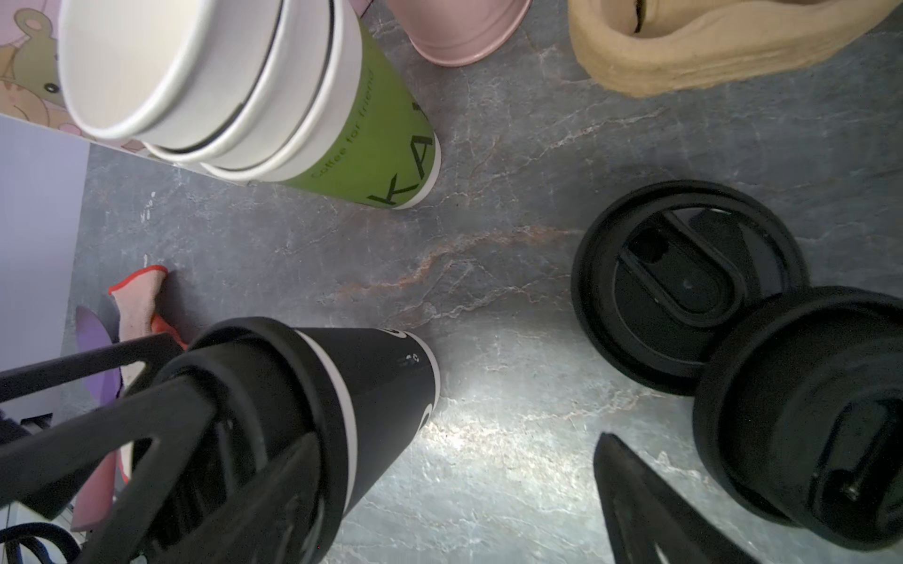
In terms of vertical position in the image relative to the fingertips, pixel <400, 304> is further up.
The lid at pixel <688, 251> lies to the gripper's right.
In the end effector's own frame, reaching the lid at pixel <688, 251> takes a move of 97 millimetres right, 37 millimetres up and 60 millimetres forward.
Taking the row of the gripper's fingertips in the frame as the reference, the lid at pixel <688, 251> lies above it.
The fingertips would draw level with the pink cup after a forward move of 157 millimetres.
